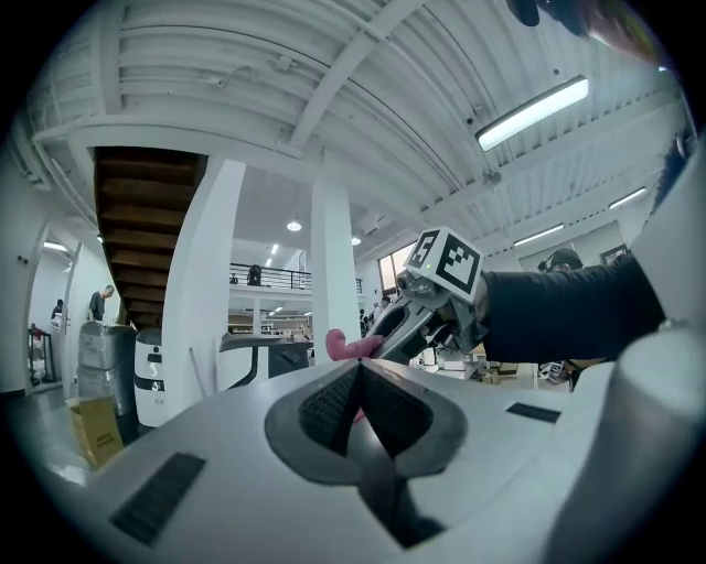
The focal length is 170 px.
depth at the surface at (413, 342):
0.17 m
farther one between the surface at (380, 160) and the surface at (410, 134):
The surface at (380, 160)
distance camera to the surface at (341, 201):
1.27 m
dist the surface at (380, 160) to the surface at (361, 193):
0.41 m
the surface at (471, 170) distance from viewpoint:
1.57 m
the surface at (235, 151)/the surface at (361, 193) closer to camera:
The surface at (235, 151)
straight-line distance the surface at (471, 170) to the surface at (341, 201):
1.69 m
